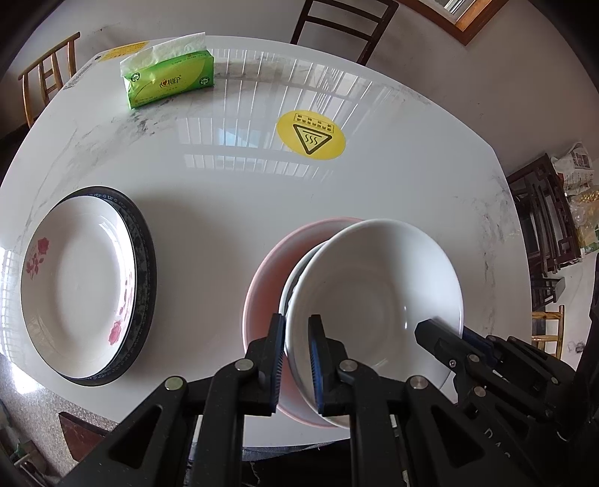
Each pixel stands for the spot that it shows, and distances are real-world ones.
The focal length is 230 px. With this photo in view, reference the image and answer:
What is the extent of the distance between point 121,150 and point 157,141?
0.052m

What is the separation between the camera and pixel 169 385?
6.2 centimetres

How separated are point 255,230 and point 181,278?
0.087m

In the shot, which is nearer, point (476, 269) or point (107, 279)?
point (107, 279)

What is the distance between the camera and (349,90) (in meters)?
0.339

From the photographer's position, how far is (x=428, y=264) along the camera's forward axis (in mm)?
132

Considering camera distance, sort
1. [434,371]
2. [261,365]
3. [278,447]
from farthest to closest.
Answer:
[278,447] > [434,371] > [261,365]

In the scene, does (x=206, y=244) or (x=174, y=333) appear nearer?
(x=174, y=333)

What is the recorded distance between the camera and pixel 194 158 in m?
0.228

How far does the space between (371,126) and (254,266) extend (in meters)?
0.301

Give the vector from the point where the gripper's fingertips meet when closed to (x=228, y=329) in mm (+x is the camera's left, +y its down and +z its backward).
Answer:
(61, 30, -67)

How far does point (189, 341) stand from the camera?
0.185 meters

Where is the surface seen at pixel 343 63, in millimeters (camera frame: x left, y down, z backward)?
(-110, -443, -373)

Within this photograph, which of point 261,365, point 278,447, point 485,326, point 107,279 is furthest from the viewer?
point 485,326

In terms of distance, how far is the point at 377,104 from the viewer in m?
0.349

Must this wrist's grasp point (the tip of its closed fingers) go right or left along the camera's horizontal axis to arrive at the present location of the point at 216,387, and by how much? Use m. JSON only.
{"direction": "left", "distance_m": 0.025}

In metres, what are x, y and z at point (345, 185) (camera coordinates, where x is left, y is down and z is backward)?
(-0.063, -0.091, -0.270)

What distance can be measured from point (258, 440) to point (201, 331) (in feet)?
0.412

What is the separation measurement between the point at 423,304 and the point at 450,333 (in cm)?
3.4

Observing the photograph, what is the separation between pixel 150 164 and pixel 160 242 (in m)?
0.101

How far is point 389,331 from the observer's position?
15.8 cm

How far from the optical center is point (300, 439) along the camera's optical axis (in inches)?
7.27

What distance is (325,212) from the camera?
0.252 metres

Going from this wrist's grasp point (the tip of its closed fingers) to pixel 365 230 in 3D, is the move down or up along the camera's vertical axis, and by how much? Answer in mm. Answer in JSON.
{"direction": "up", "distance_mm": 51}

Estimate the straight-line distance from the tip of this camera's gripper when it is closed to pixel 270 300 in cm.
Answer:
2.1

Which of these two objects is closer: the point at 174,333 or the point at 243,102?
the point at 174,333

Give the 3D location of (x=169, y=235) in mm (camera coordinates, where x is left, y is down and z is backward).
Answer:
(125, -24, -202)
